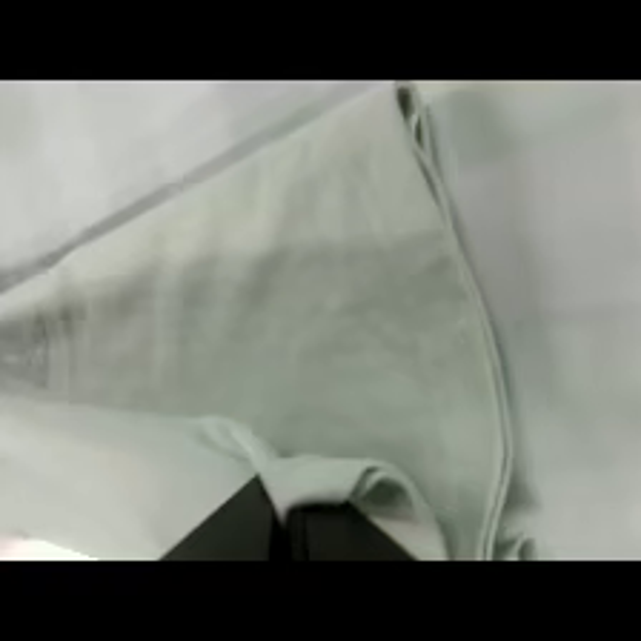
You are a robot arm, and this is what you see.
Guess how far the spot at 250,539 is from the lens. That's 5.5 in.
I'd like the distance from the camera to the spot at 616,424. About 6.8 in.
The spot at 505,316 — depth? About 7.3 in.
